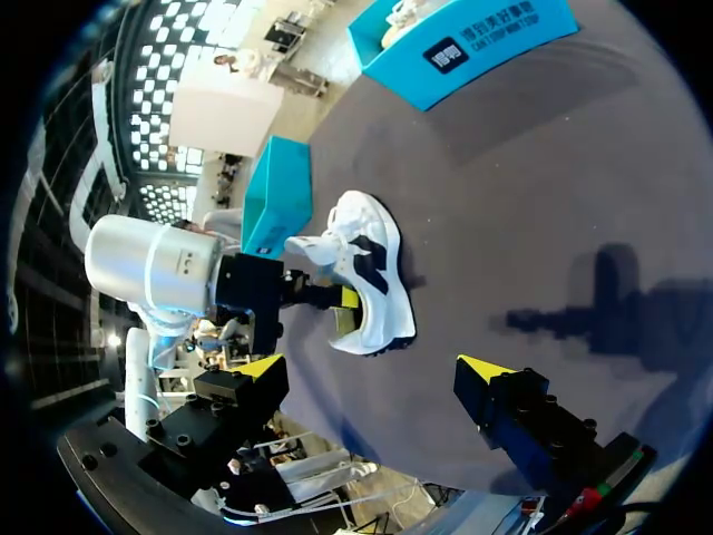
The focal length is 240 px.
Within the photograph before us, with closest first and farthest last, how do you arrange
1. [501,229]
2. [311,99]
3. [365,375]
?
1. [501,229]
2. [365,375]
3. [311,99]

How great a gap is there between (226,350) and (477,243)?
17.181 ft

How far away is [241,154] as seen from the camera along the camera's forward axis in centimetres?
488.5

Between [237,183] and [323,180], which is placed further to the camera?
[237,183]

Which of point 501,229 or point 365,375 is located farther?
point 365,375

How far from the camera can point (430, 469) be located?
11.74 inches

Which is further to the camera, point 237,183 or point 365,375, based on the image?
point 237,183

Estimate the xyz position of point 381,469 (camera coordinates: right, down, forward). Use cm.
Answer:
(7.8, 162.3, 144.1)

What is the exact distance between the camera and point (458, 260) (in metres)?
0.300

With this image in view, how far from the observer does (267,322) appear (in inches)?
9.40

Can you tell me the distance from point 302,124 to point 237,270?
3.661 m

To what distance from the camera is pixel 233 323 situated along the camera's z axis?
3.183 metres

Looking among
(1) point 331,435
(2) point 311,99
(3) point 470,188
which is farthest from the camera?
(2) point 311,99

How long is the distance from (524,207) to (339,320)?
11.87 inches

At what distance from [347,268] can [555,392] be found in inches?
12.56

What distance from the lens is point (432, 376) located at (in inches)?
12.64

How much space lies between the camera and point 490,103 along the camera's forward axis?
0.796ft

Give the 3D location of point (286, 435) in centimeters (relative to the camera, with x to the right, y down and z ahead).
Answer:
(-152.6, 288.6, 326.9)

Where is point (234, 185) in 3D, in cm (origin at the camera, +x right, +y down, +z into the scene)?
(-446.8, -287.2, 627.7)

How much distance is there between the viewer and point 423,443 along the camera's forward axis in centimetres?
31.8

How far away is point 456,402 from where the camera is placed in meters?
0.285

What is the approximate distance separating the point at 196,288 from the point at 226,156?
310.04 inches

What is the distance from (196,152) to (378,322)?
25.073 ft
